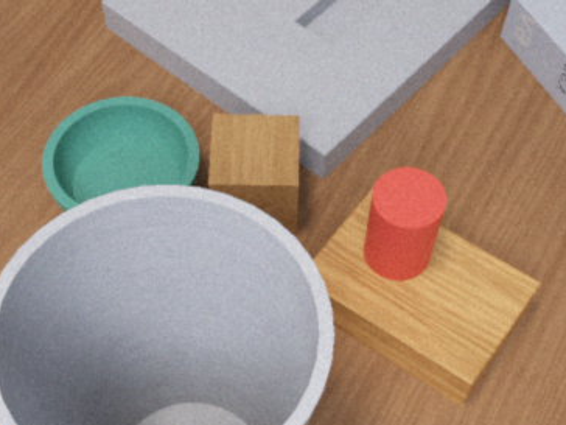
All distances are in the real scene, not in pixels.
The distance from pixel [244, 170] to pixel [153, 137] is 5 cm.
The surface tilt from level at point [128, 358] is 83°.
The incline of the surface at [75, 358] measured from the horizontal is 83°.
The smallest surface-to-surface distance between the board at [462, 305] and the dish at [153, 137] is 5 cm.
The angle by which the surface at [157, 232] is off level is 83°.
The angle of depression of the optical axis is 56°.
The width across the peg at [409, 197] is 2 cm.
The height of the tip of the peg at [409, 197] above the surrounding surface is 3 cm.
